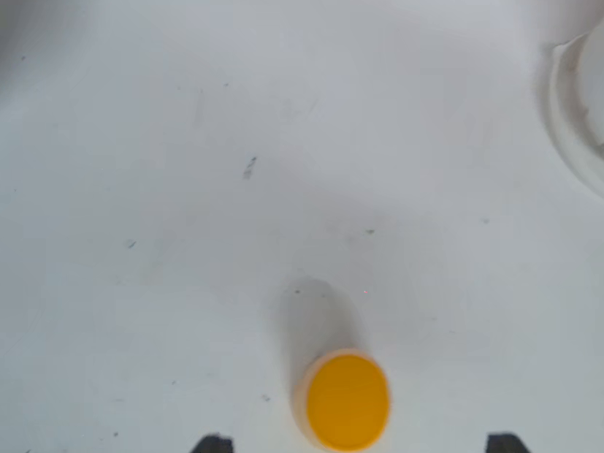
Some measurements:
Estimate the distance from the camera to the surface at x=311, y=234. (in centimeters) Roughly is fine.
24 cm
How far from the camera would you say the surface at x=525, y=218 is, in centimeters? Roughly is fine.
25 cm
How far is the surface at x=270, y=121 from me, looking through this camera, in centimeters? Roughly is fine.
25 cm
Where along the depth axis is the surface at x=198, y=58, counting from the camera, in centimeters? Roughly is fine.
26 cm
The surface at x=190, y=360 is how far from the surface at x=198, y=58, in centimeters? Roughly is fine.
14 cm
